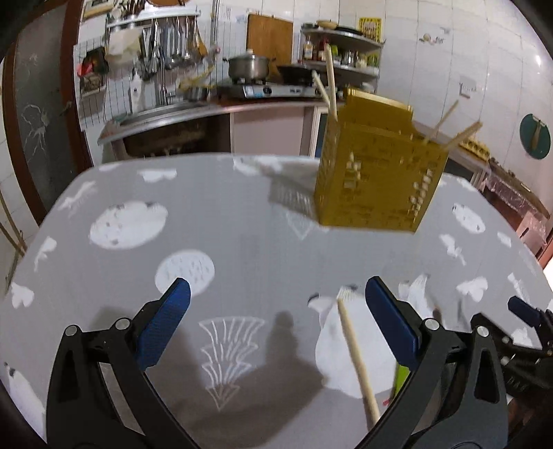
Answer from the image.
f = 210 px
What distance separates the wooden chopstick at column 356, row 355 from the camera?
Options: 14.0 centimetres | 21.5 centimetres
14.0 centimetres
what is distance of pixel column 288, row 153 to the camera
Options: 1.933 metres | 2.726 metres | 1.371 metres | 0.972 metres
1.371 metres
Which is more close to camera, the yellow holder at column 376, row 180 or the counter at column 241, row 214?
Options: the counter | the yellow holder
the yellow holder
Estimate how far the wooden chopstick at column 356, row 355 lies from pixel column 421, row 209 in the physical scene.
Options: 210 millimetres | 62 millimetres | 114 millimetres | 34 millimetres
210 millimetres
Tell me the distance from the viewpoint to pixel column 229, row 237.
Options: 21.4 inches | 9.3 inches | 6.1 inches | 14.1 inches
9.3 inches
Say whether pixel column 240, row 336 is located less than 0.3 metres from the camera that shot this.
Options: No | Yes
Yes
